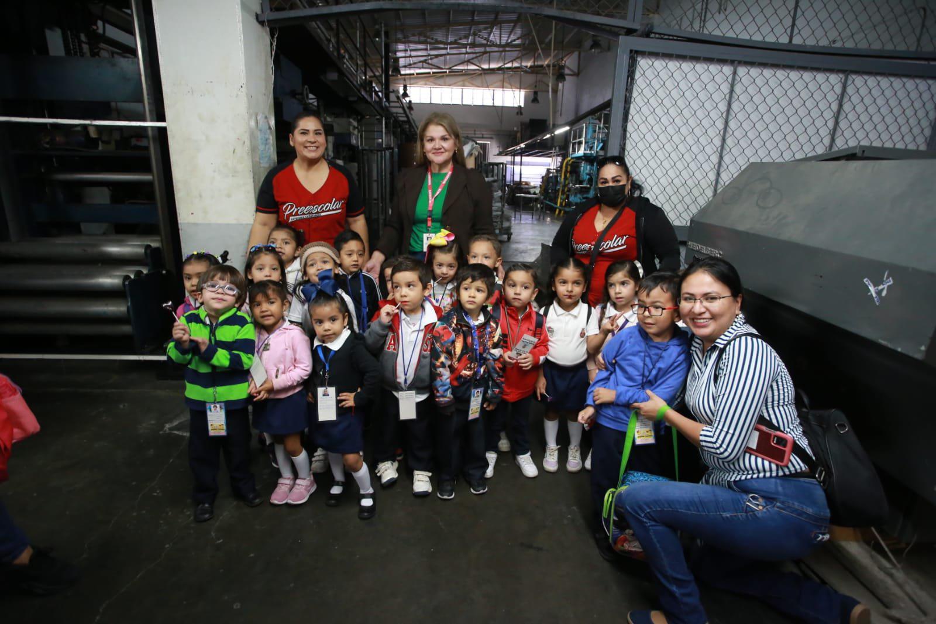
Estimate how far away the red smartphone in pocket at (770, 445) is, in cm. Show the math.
Opposite edges: (749, 438), (791, 455)
Physical size ≈ 14.7 cm
Size in the image = √((791 - 749)² + (455 - 438)²) = 45 px
Focal length ≈ 480 px
Distance from the camera = focal length · physical size / size in the image = 480 · 14.7 / 45 = 156.8 cm
